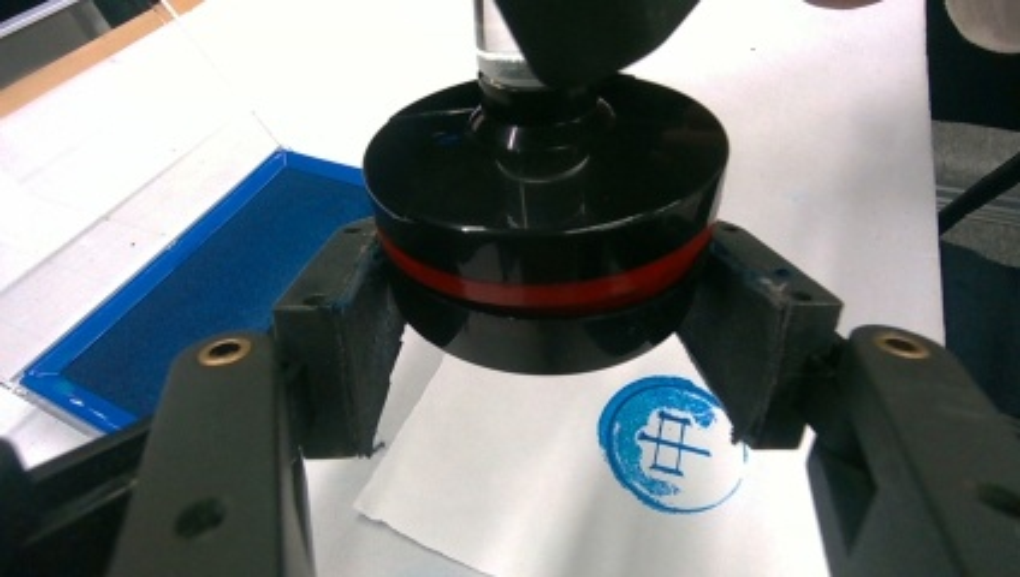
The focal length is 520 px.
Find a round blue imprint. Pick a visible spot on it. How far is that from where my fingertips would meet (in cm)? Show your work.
Where the fingertips would meet: at (533, 266), depth: about 10.8 cm
Round blue imprint: at (667, 443), depth: about 15.4 cm
Forward = object depth - fingertip depth = 15.4 - 10.8 = 4.6 cm
Right of the fingertips: about 4.2 cm
Down from the fingertips: about 5.0 cm
Distance = sqrt(forward^2 + right^2 + down^2) = sqrt(4.6^2 + 4.2^2 + 5.0^2) = 8.0 cm
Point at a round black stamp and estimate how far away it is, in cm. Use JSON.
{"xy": [547, 217], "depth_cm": 6.2}
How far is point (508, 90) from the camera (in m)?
0.07
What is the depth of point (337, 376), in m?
0.07
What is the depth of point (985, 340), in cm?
23.6
